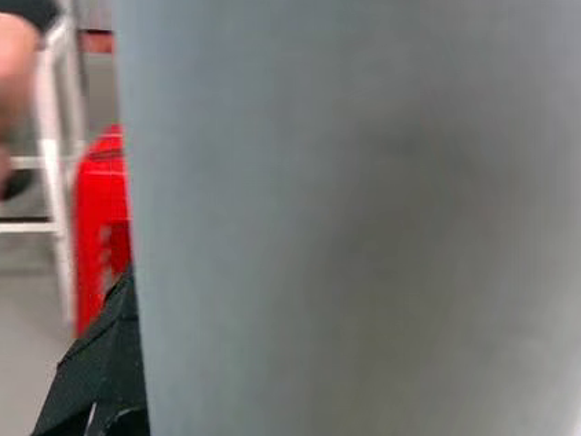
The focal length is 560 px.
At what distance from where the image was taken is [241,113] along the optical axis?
45mm

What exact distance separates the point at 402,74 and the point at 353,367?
27mm

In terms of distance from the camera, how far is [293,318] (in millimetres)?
51

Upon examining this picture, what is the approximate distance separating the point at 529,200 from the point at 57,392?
59 millimetres

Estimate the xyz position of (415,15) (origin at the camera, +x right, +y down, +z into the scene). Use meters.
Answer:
(0.009, -0.015, 0.040)

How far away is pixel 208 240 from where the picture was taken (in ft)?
0.17

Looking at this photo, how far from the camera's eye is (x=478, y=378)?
0.177 ft

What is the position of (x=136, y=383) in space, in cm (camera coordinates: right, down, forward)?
(-1.8, 1.9, 6.5)

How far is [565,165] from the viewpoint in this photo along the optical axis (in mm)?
45

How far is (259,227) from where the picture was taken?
0.159ft

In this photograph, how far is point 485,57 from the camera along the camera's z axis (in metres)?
0.04

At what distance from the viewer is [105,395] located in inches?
2.50

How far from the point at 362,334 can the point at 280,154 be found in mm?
18

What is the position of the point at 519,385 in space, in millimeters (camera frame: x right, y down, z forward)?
(21, 16, 55)

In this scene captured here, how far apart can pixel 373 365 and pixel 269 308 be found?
11mm

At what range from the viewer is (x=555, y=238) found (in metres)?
0.05
